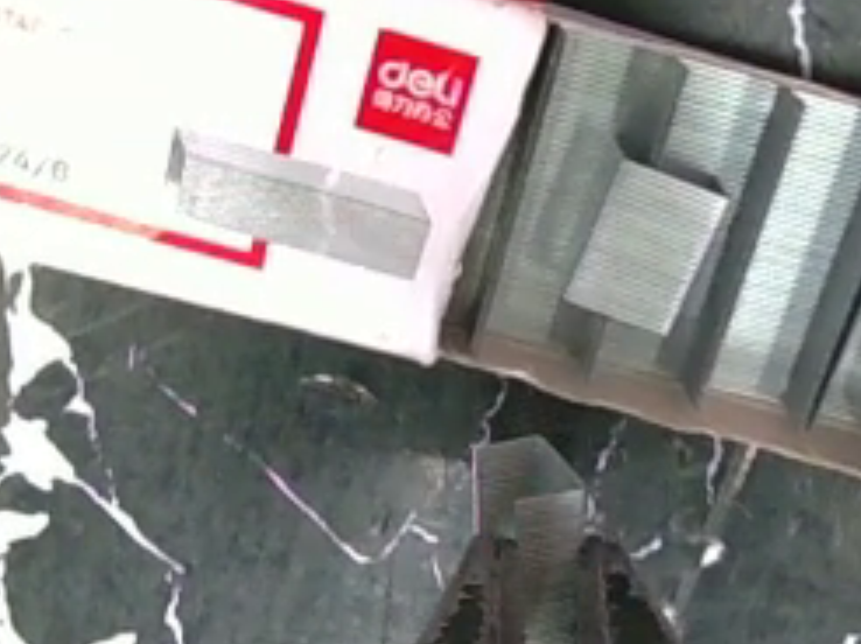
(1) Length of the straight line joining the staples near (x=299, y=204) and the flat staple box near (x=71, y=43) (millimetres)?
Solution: Approx. 26 millimetres
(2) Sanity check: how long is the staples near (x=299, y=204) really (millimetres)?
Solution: Approx. 26 millimetres
